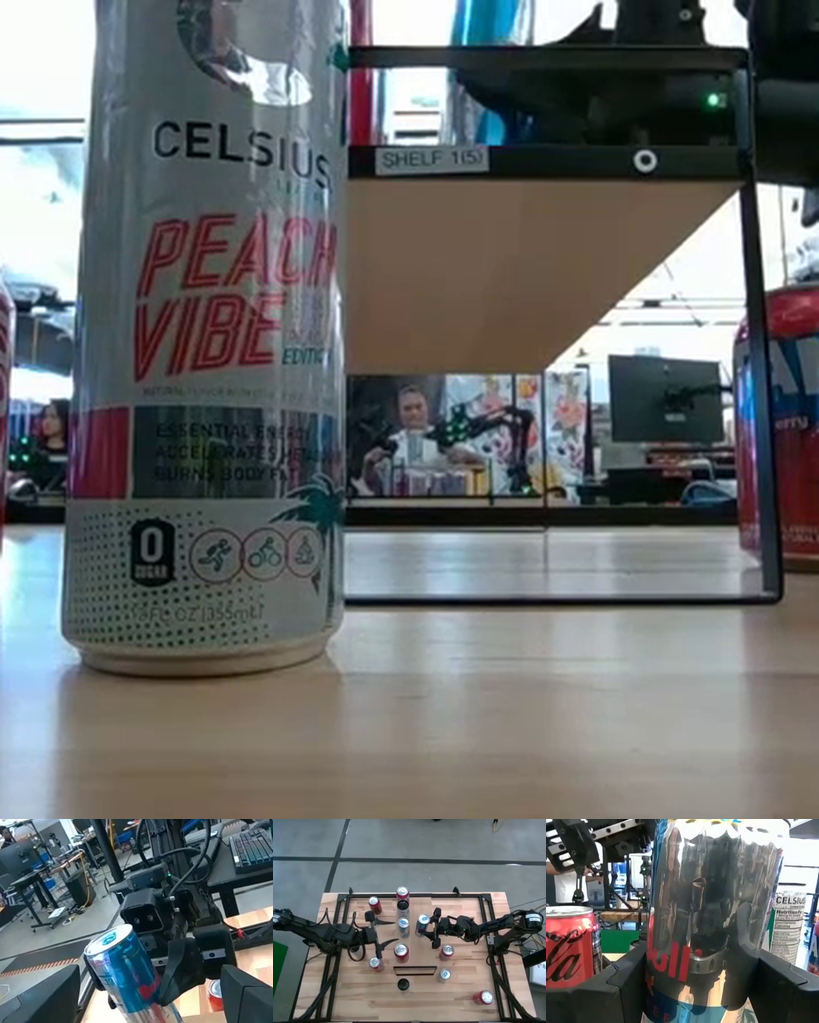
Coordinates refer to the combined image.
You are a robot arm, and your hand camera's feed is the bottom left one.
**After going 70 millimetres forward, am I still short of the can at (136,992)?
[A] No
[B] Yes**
B

